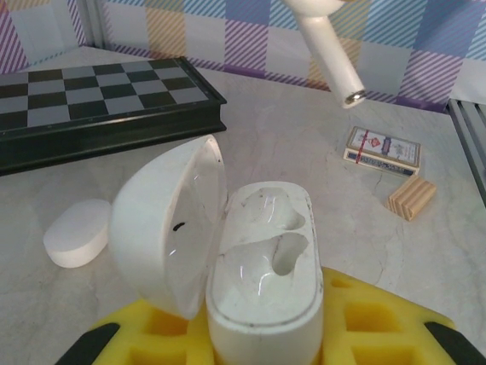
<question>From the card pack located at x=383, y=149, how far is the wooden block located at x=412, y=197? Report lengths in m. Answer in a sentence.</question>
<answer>Taking depth into account, the card pack located at x=383, y=149 and the wooden block located at x=412, y=197 are 0.081 metres apart.</answer>
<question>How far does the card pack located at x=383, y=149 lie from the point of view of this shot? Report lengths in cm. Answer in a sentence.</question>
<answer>The card pack located at x=383, y=149 has a depth from the camera of 41.0 centimetres.</answer>
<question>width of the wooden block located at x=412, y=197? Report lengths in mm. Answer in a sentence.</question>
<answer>The real-world width of the wooden block located at x=412, y=197 is close to 30 millimetres.</answer>
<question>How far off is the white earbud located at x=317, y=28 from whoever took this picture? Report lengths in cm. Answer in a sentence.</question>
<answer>In this image, the depth of the white earbud located at x=317, y=28 is roughly 6.1 centimetres.</answer>
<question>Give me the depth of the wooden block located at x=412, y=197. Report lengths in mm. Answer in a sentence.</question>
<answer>Looking through the camera, the wooden block located at x=412, y=197 is about 349 millimetres away.</answer>
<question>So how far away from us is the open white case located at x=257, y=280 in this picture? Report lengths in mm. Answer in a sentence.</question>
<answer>The distance between the lens and the open white case located at x=257, y=280 is 59 millimetres.</answer>
